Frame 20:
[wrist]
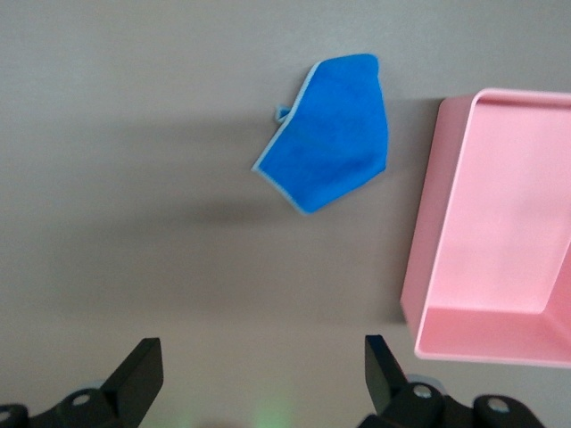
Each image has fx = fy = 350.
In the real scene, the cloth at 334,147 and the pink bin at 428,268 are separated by 18.6 cm, point to point.
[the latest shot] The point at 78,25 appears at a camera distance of 40.4 cm.
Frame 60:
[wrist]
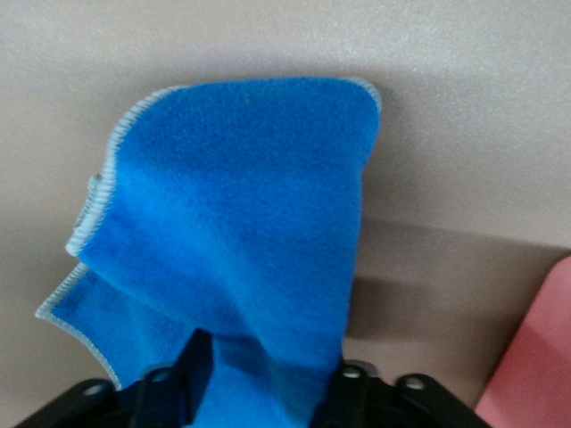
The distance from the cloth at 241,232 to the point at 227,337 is 5.0 cm.
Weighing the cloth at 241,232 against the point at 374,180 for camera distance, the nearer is the cloth at 241,232.
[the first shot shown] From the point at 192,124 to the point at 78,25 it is 17.0 cm.
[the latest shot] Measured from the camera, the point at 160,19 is 13.4 cm away.
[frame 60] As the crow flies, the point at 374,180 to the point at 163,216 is 8.5 cm.
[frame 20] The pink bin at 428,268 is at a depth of 41.1 cm.
